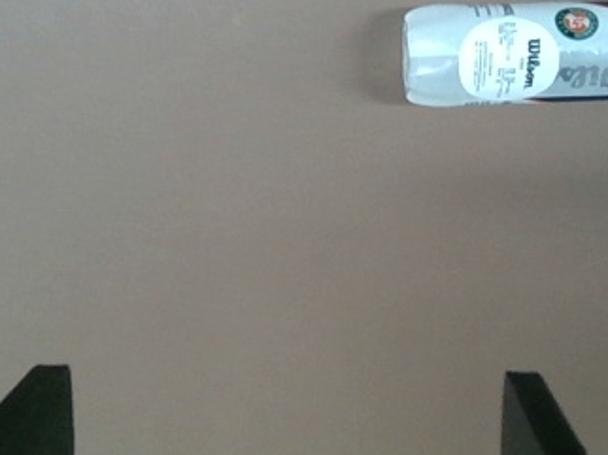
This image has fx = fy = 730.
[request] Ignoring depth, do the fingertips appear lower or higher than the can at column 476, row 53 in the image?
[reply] Lower.
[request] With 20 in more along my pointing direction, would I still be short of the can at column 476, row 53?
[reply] No.
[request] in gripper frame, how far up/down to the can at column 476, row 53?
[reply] Up: 3.5 in.
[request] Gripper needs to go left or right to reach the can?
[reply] right
